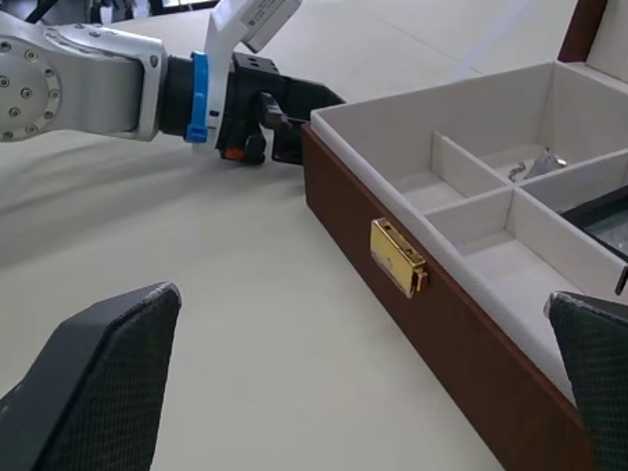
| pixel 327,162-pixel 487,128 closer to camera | Pixel 327,162. |
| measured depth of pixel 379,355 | 22.8 cm. |
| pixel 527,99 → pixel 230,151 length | 18.7 cm. |
